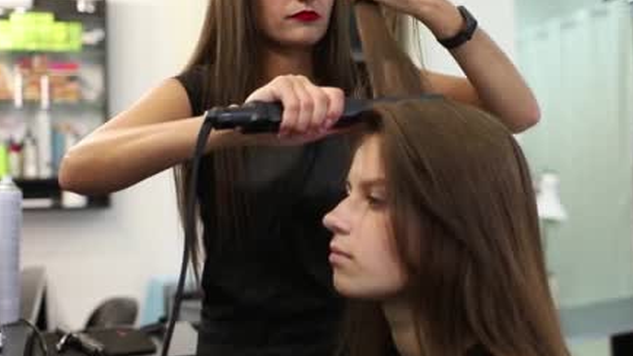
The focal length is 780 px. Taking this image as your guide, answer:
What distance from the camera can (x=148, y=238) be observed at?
8.97 feet

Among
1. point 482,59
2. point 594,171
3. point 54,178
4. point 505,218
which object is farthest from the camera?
point 594,171

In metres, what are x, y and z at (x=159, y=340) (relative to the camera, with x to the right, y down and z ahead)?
(-0.31, 0.32, 1.55)

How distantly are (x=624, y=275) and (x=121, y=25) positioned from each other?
2.81 meters

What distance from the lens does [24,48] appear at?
2.59 m

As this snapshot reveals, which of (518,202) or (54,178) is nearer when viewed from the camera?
(518,202)

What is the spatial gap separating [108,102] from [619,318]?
1.84m

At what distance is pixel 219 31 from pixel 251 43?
4cm

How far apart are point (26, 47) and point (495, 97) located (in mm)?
2024

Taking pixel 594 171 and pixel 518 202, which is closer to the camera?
pixel 518 202

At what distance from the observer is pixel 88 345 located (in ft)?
4.54

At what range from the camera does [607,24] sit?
391 centimetres

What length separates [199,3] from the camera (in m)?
2.73

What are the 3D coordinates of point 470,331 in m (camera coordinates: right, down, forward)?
(0.16, 0.16, 0.81)

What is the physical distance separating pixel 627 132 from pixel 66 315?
2.75 meters

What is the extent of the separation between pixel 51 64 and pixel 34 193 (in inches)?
17.1

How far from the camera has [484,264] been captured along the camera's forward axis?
0.77m

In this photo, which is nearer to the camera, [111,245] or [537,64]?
[111,245]

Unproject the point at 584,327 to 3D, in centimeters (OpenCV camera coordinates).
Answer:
(82, 46, 240)

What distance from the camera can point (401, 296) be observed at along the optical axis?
0.83 meters

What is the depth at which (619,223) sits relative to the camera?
13.0 feet

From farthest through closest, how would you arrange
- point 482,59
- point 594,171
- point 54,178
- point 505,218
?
point 594,171 → point 54,178 → point 482,59 → point 505,218

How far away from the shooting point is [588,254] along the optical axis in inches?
159
